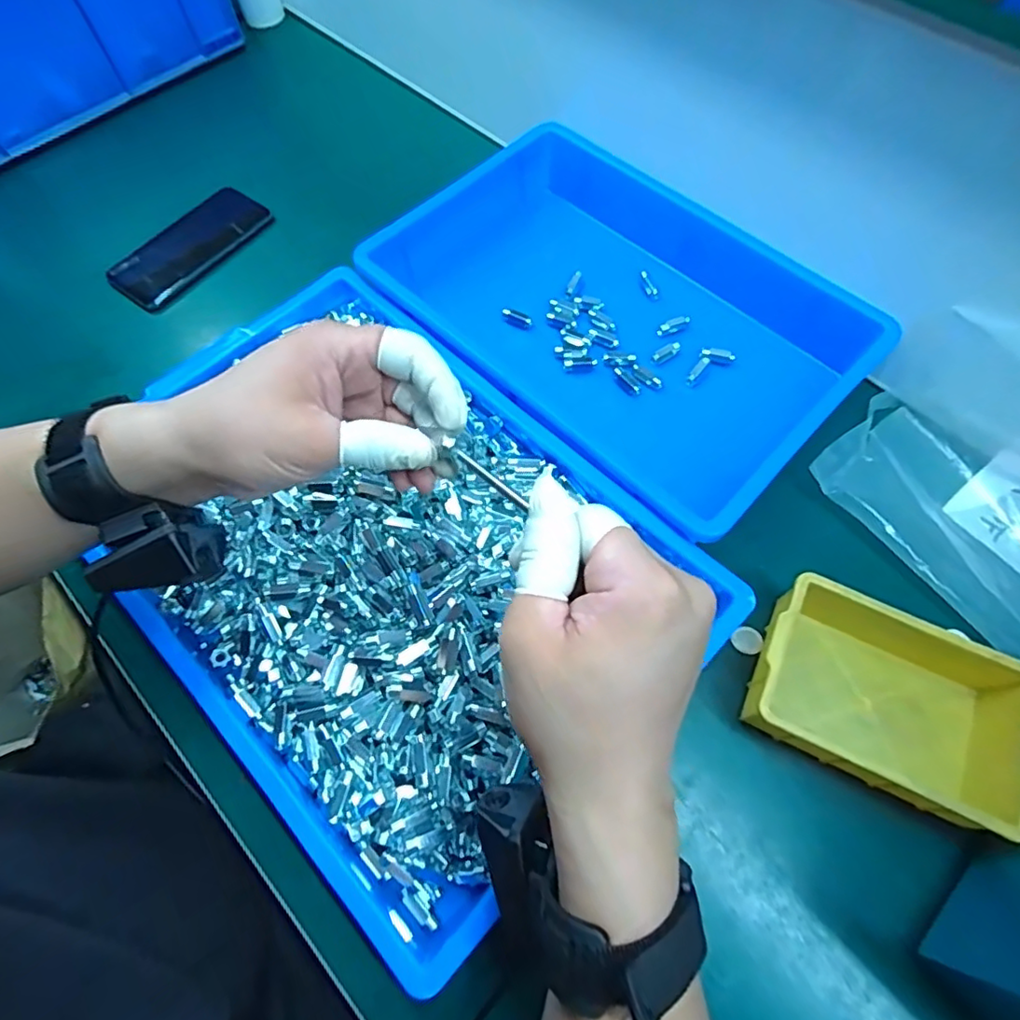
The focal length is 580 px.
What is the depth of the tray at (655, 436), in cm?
48.5
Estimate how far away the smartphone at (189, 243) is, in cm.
56.9
